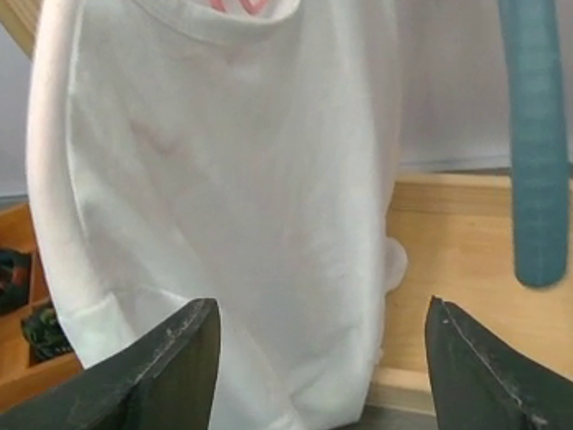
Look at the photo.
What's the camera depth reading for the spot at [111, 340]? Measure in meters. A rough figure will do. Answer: 0.27 m.
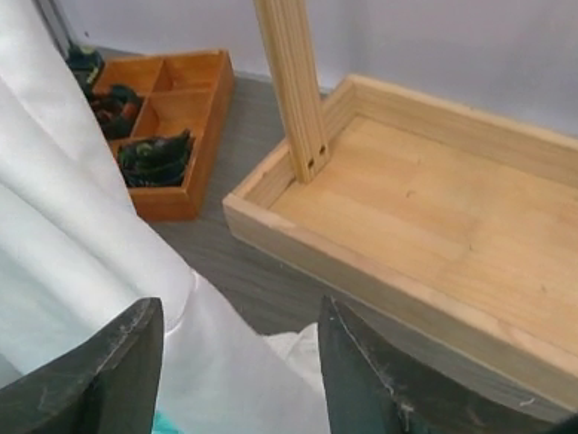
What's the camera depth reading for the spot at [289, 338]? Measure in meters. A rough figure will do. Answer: 0.43 m.
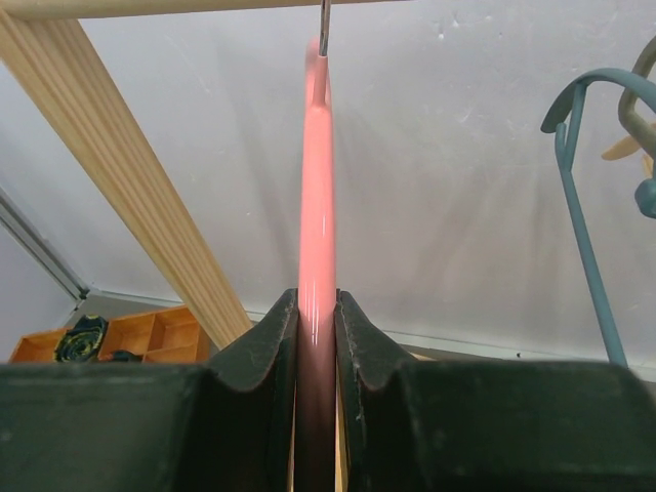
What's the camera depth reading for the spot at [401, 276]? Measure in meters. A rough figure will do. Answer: 0.59 m.
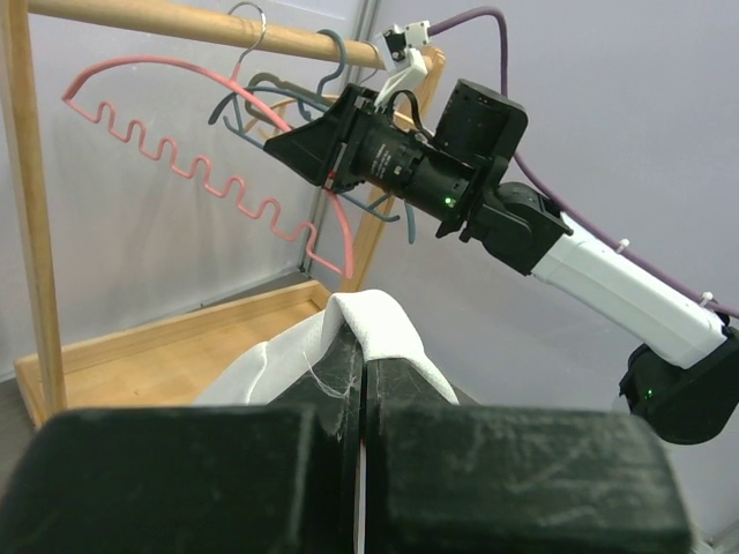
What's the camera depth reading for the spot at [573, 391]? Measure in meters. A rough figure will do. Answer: 0.87 m.
